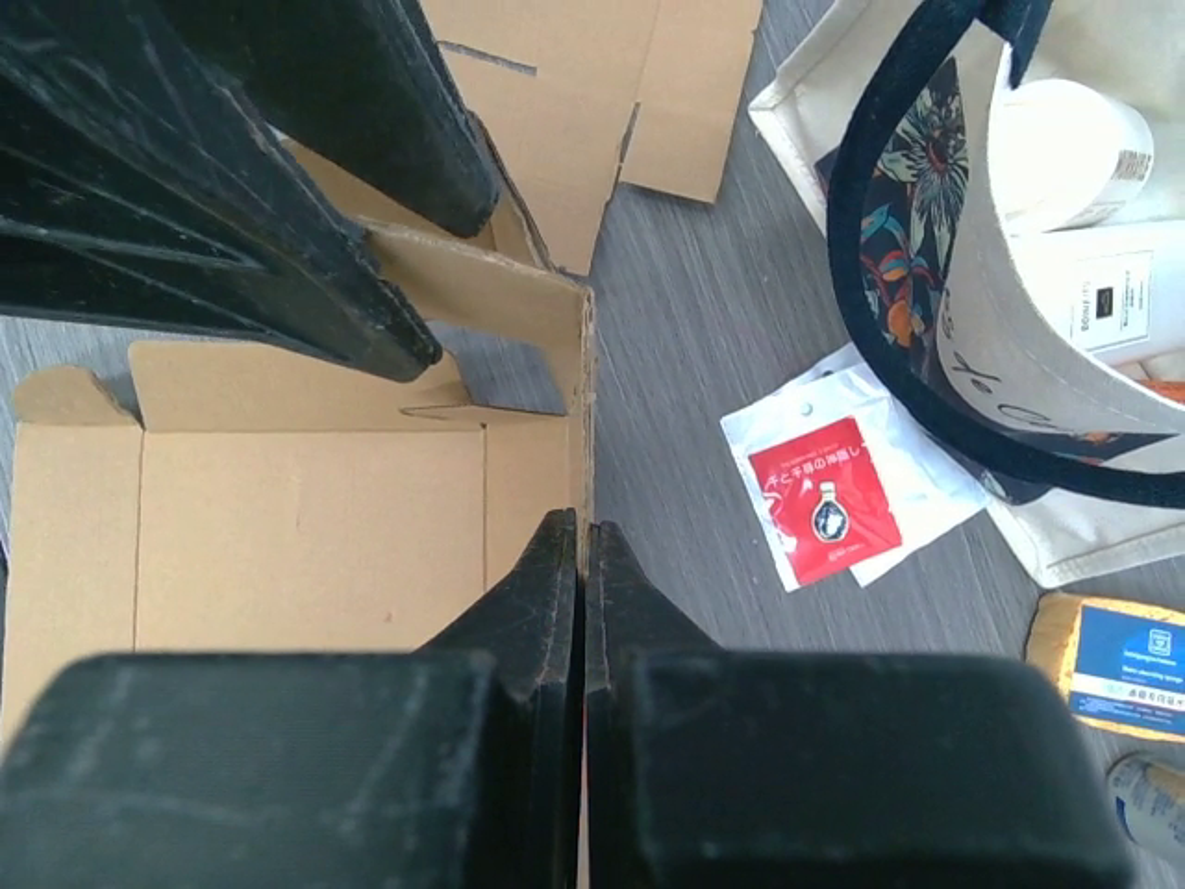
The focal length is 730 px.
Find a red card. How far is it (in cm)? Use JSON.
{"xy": [821, 482], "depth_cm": 41.2}
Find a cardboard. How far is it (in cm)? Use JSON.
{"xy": [589, 91], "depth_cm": 42.0}
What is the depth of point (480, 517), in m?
0.378
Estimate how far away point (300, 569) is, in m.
0.377
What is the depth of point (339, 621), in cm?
37.4
